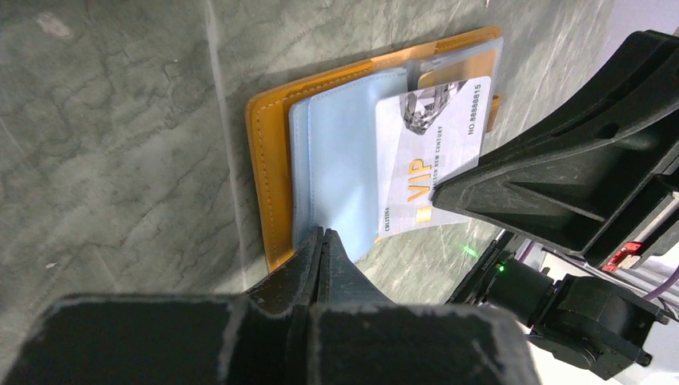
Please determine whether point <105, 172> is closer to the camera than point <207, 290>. Yes.
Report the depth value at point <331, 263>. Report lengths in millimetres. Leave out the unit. 101
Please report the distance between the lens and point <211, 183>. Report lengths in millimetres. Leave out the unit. 111
